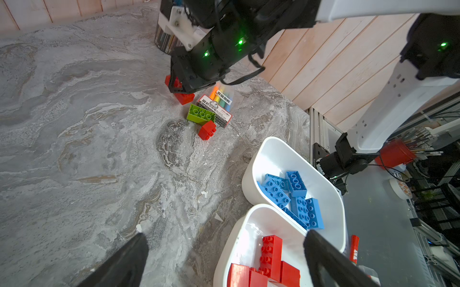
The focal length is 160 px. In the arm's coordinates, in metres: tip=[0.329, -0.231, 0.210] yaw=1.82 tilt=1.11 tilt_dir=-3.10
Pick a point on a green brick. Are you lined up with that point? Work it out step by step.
Green brick: pixel (200, 116)
Going straight down, the gripper lands at: (172, 258)
Offset right in the picture ≈ 0.015 m
Offset up in the picture ≈ 0.260 m
Picture right, in the arm's axes = (cos(yaw), sin(yaw)) = (cos(1.82), sin(1.82)) = (-0.247, 0.969)
Picture up, in the arm's axes = (-sin(yaw), cos(yaw)) = (-0.969, -0.247)
Move = offset right * picture right + offset up * picture up = 0.015 * (-0.247, 0.969) + 0.260 * (-0.969, -0.247) = (-0.256, -0.050) m
New position = tip + move = (0.329, -0.231) + (-0.256, -0.050) = (0.073, -0.281) m
Length of the move = sqrt((-0.256)^2 + (-0.050)^2) = 0.261 m
Lined up (within 0.02 m)? 0.261 >= 0.02, so no
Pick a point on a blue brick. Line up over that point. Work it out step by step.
Blue brick: pixel (296, 185)
Going straight down, the gripper lands at: (172, 258)
Offset right in the picture ≈ 0.262 m
Offset up in the picture ≈ 0.138 m
Picture right, in the arm's axes = (cos(yaw), sin(yaw)) = (cos(1.82), sin(1.82)) = (-0.247, 0.969)
Picture up, in the arm's axes = (-sin(yaw), cos(yaw)) = (-0.969, -0.247)
Move = offset right * picture right + offset up * picture up = 0.262 * (-0.247, 0.969) + 0.138 * (-0.969, -0.247) = (-0.198, 0.220) m
New position = tip + move = (0.329, -0.231) + (-0.198, 0.220) = (0.131, -0.011) m
Length of the move = sqrt((-0.198)^2 + 0.220^2) = 0.296 m
Lined up already (within 0.02 m)? 0.296 >= 0.02, so no
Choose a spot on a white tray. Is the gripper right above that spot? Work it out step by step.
White tray: pixel (275, 159)
Going straight down, the gripper lands at: (172, 258)
Offset right in the picture ≈ 0.229 m
Offset up in the picture ≈ 0.207 m
Picture right, in the arm's axes = (cos(yaw), sin(yaw)) = (cos(1.82), sin(1.82)) = (-0.247, 0.969)
Picture up, in the arm's axes = (-sin(yaw), cos(yaw)) = (-0.969, -0.247)
Move = offset right * picture right + offset up * picture up = 0.229 * (-0.247, 0.969) + 0.207 * (-0.969, -0.247) = (-0.257, 0.171) m
New position = tip + move = (0.329, -0.231) + (-0.257, 0.171) = (0.072, -0.060) m
Length of the move = sqrt((-0.257)^2 + 0.171^2) = 0.309 m
Lined up (within 0.02 m)? 0.309 >= 0.02, so no
